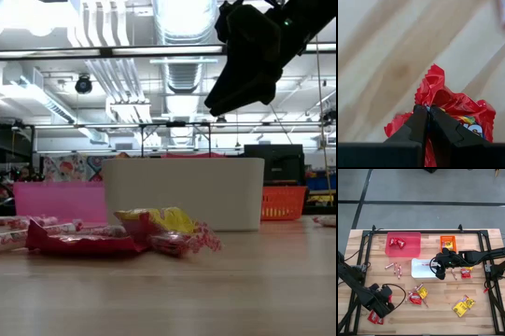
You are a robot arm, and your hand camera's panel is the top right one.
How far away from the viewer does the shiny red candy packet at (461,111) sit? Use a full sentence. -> In camera coordinates, the shiny red candy packet at (461,111) has a depth of 11.5 centimetres.
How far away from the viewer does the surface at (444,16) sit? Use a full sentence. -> In camera coordinates, the surface at (444,16) has a depth of 16.2 centimetres.
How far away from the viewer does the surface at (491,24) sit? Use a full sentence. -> In camera coordinates, the surface at (491,24) has a depth of 16.3 centimetres.
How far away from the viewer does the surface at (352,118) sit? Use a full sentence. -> In camera coordinates, the surface at (352,118) has a depth of 16.9 centimetres.
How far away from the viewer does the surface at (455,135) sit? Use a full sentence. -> In camera coordinates, the surface at (455,135) has a depth of 6.4 centimetres.
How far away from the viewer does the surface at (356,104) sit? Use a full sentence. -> In camera coordinates, the surface at (356,104) has a depth of 16.8 centimetres.
